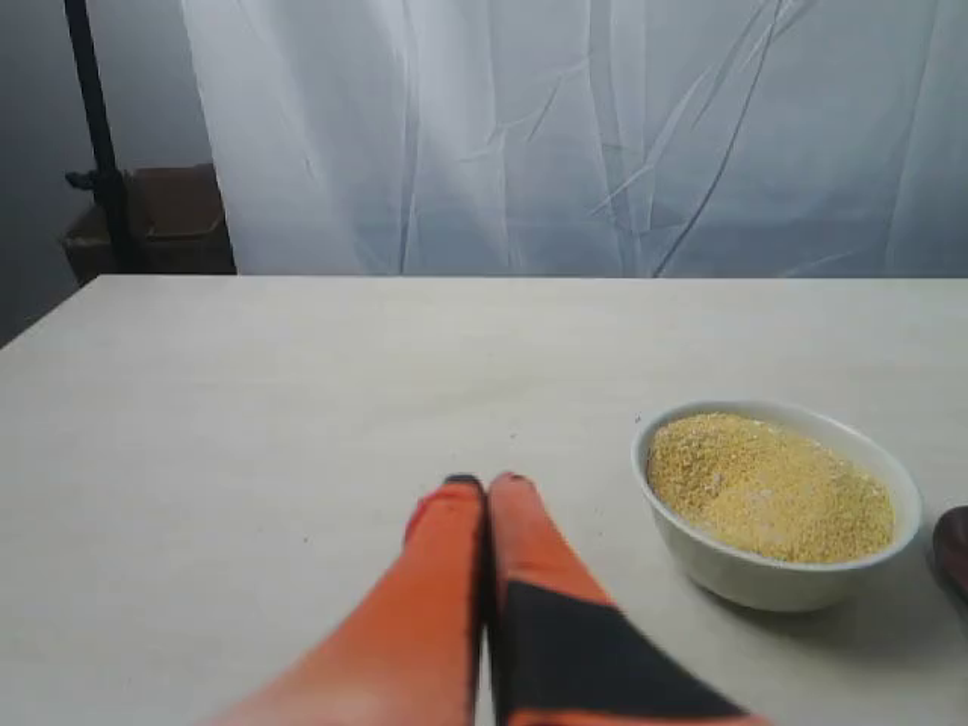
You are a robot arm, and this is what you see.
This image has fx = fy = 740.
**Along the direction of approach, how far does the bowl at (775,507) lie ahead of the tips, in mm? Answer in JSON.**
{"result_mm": 190}

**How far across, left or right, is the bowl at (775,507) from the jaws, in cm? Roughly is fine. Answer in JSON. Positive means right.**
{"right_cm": 13}

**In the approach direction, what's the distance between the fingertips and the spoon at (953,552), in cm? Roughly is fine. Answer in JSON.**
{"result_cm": 20}

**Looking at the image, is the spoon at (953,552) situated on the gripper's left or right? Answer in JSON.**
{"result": "right"}

